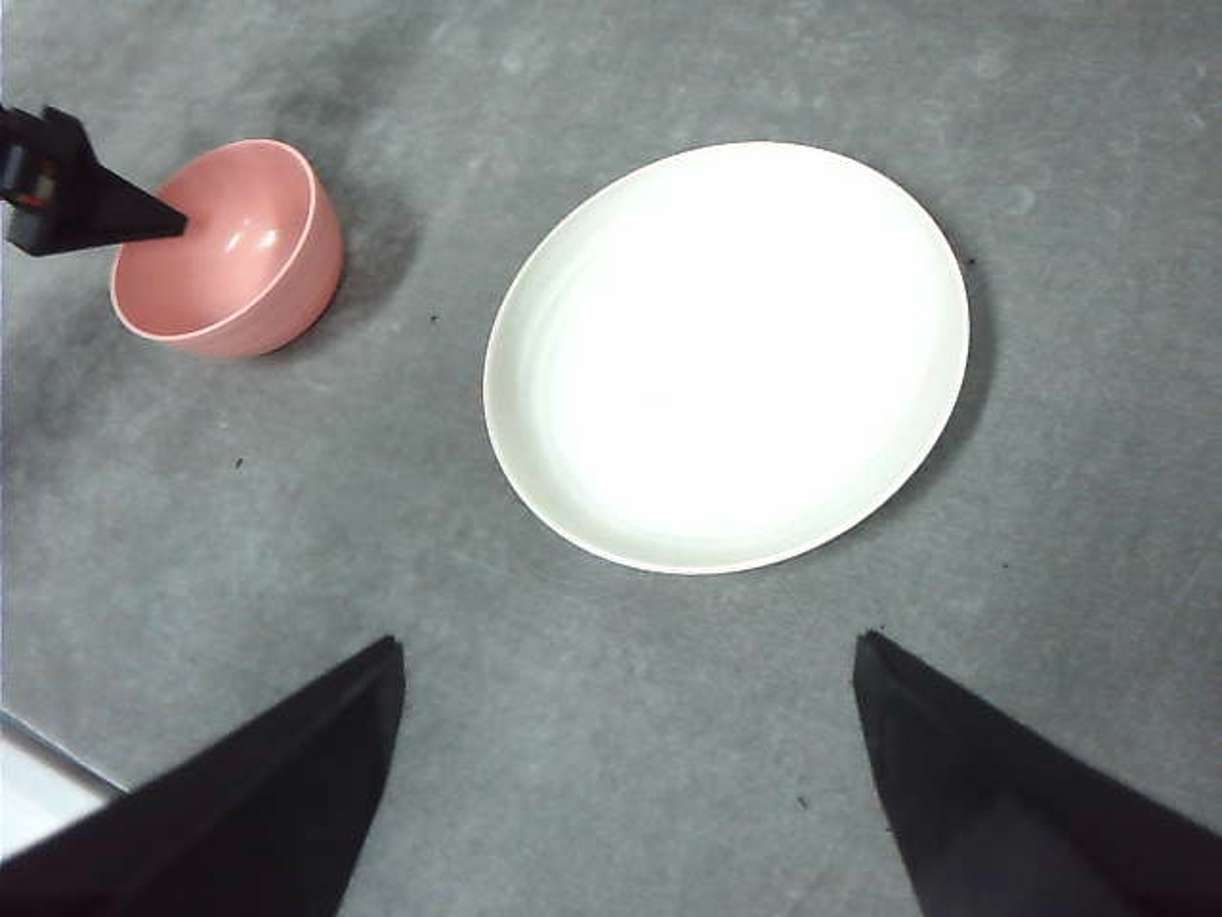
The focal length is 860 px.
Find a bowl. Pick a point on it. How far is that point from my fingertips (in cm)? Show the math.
Where the fingertips would meet: pixel (632, 662), depth ≈ 12.3 cm
Bowl: pixel (231, 287), depth ≈ 47.9 cm
Forward = object depth - fingertip depth = 47.9 - 12.3 = 35.6 cm
Right of the fingertips ≈ -21.9 cm
Down from the fingertips ≈ -12.3 cm
Straight-line distance = √(forward² + right² + down²) = √(35.6² + (-21.9)² + (-12.3)²) = 43.6 cm
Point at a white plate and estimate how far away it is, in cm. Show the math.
Pixel: (728, 352)
Edges: (487, 358), (965, 358)
Span in the image = 965 - 487 = 478 px
Physical span ≈ 20.0 cm
Distance = focal length · physical span / span in the image = 860 · 20.0 / 478 = 36.0 cm
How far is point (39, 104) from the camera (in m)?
0.64
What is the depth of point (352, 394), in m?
0.43
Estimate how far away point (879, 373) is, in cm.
34.3
